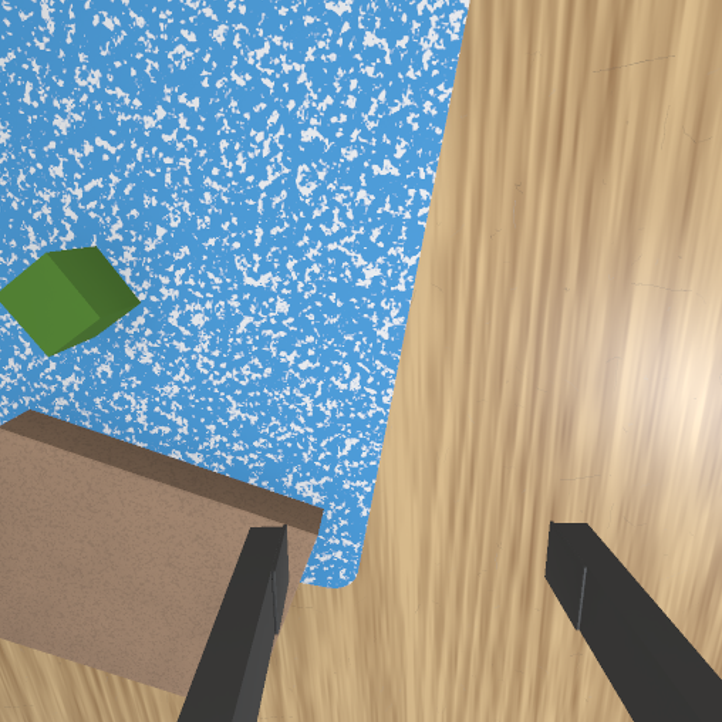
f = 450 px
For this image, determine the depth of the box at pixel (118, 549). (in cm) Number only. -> 24.3
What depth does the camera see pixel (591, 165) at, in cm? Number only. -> 19.1
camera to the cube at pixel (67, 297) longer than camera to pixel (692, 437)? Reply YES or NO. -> NO
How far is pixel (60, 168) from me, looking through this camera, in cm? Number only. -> 20.3
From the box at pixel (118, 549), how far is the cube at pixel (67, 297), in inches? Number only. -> 5.5
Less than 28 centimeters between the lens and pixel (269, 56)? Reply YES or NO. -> YES
